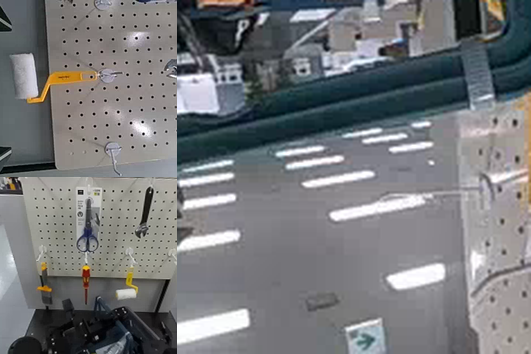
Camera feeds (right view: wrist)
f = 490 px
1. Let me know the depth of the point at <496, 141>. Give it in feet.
1.3 ft.
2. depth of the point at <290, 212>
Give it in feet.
14.1 ft.
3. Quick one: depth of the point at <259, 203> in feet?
14.7 ft.
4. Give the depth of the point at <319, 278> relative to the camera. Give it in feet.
11.4 ft.
